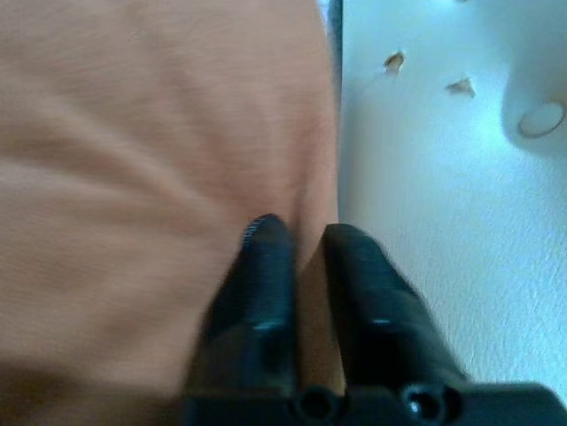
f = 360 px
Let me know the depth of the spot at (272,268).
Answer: Roughly 0.071 m from the viewpoint.
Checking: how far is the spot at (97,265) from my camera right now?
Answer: Maybe 0.078 m.
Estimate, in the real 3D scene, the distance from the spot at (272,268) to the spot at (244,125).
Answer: Best guess: 0.049 m.
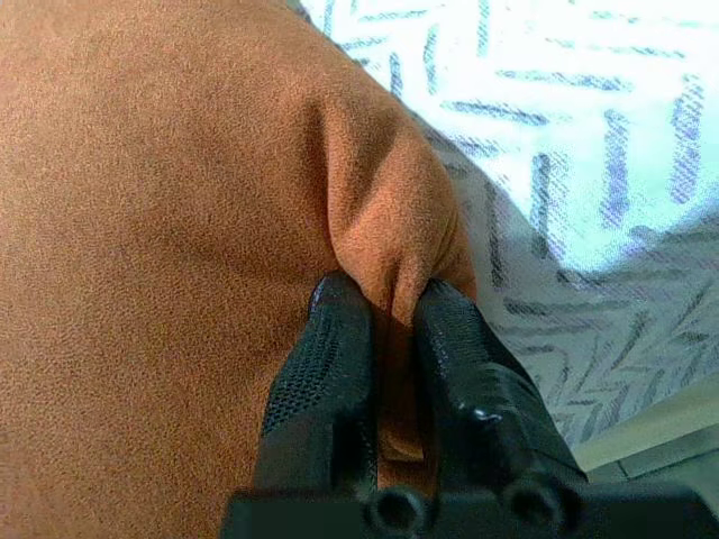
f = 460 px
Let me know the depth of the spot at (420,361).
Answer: Roughly 0.077 m from the viewpoint.
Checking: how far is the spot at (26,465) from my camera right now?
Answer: Maybe 0.084 m.
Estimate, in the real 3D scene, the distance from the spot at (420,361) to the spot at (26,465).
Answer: Best guess: 0.076 m.
